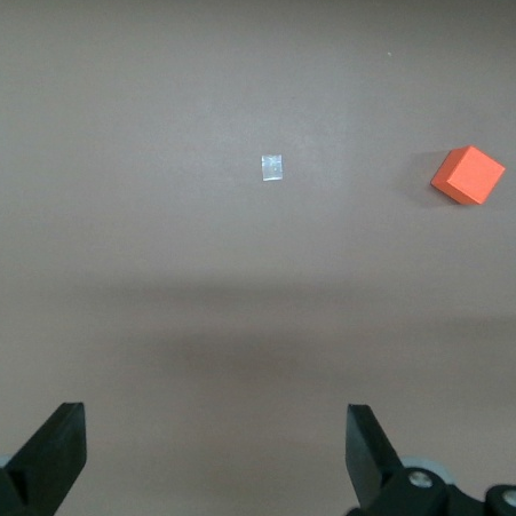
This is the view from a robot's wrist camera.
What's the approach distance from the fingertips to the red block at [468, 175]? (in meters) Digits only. 0.346
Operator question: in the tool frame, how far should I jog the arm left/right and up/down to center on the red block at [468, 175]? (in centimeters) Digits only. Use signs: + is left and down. -26.2, -11.2
